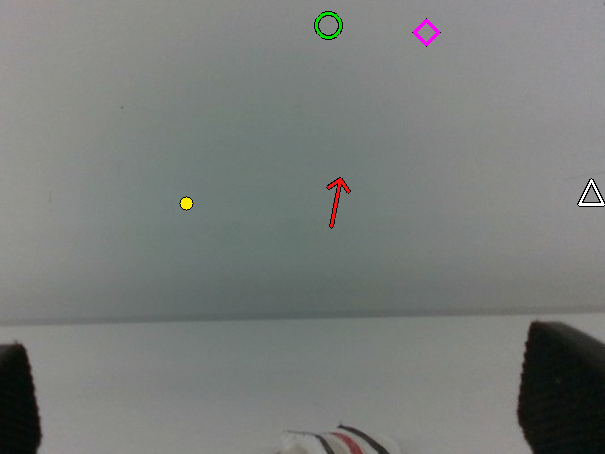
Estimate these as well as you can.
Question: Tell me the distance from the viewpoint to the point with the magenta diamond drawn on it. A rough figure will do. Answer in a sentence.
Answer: From the lens, the point with the magenta diamond drawn on it is about 24in away.

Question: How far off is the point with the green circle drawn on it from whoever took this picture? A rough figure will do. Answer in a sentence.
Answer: The point with the green circle drawn on it lies at roughly 24in from the camera.

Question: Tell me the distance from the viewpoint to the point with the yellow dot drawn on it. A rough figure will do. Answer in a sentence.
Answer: In this image, the depth of the point with the yellow dot drawn on it is roughly 26in.

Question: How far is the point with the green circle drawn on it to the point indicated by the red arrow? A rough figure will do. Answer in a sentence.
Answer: Measured point to point, the point with the green circle drawn on it and the point indicated by the red arrow are 6in apart.

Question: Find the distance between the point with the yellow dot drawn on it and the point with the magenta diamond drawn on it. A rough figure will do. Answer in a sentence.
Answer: The segment joining the point with the yellow dot drawn on it and the point with the magenta diamond drawn on it has a length of 11in.

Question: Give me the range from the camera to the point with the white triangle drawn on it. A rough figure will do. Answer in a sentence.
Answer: Seen from the camera, the point with the white triangle drawn on it lies at a depth of 27in.

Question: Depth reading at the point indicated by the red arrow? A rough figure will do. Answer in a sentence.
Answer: From where the picture was taken, the point indicated by the red arrow is about 26in away.

